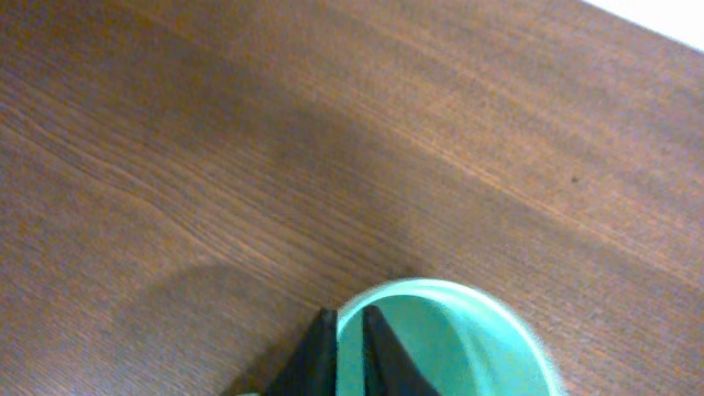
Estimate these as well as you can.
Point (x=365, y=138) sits 215 millimeters from the camera.
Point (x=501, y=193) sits 209 millimeters from the camera.
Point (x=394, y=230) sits 203 millimeters from the camera.
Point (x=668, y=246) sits 205 millimeters from the camera.
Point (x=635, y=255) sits 203 millimeters from the camera.
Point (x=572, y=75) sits 228 millimeters from the camera.
